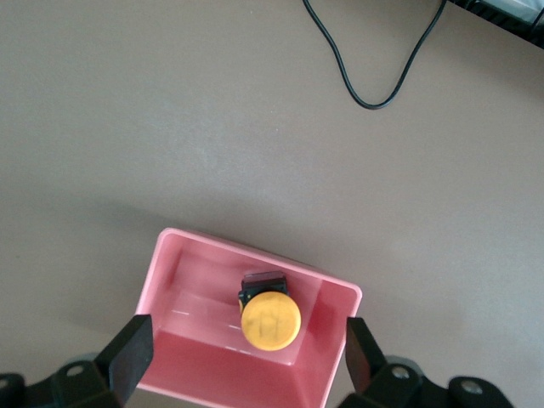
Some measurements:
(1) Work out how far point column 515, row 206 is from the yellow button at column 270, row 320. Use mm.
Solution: 264
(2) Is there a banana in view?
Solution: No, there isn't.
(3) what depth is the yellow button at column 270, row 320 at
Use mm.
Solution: 212
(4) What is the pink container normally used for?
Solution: It is normally used for holding or storing small items.
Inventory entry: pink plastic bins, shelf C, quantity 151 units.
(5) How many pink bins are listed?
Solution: 151 units
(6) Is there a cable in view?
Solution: Yes, a dark cable hangs in a loop at the top.
